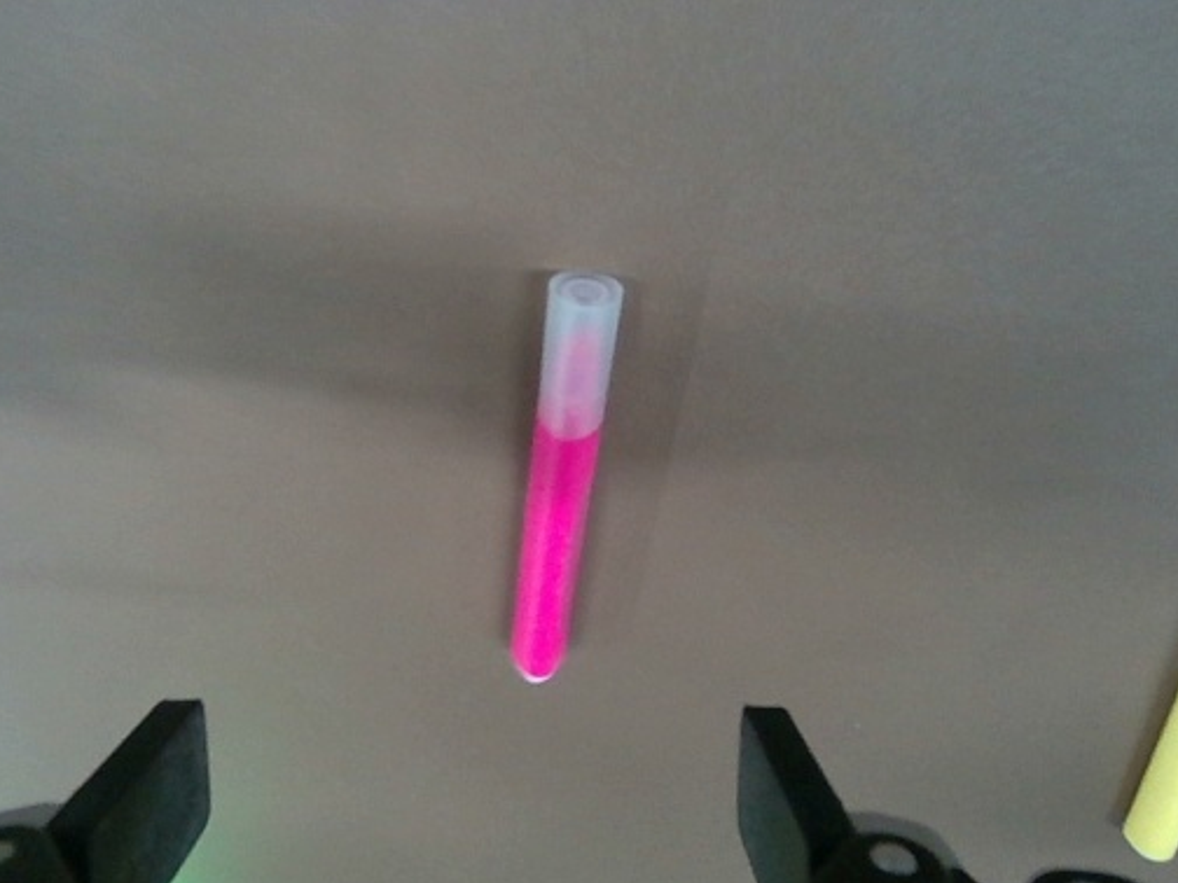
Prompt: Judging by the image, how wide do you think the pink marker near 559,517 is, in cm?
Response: roughly 1.6 centimeters

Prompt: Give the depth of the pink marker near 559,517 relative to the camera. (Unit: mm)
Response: roughly 221 millimeters

